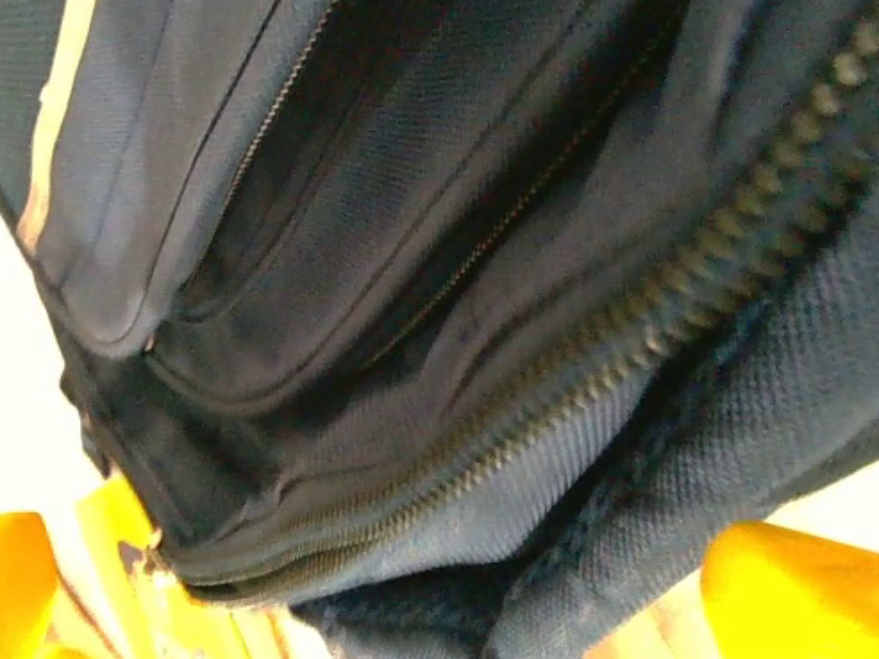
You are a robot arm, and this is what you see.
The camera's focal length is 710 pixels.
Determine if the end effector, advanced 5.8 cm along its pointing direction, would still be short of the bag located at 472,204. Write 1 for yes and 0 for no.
0
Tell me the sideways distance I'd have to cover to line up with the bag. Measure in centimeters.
right 1.5 cm
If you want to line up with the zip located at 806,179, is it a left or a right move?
right
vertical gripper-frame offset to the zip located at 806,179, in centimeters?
up 5.1 cm
